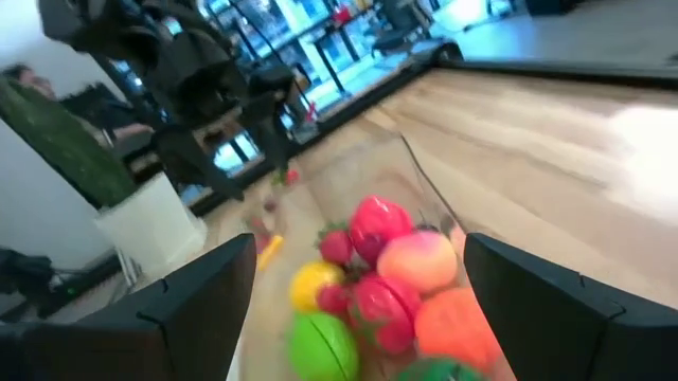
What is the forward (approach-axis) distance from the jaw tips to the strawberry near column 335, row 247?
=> 18.2 centimeters.
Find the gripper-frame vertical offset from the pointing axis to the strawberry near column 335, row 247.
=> Down by 10.4 centimeters.
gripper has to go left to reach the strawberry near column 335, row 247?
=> Yes.
